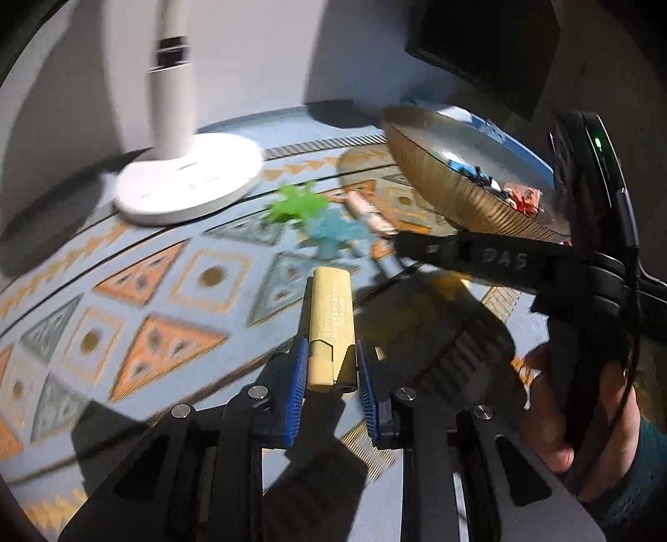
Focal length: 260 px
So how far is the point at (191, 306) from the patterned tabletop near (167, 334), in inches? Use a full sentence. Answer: The point at (191, 306) and the patterned tabletop near (167, 334) sit about 0.9 inches from each other.
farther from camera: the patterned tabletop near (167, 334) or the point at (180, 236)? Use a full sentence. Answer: Looking at the patterned tabletop near (167, 334) and the point at (180, 236), the one further back is the point at (180, 236).
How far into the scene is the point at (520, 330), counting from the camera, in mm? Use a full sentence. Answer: Measured from the camera, the point at (520, 330) is 175 millimeters away.
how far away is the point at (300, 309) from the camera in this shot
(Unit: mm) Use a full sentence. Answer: The estimated depth of the point at (300, 309) from the camera is 154 millimeters.
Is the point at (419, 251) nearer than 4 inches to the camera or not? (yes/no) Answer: No
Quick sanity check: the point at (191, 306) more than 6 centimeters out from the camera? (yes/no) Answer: Yes
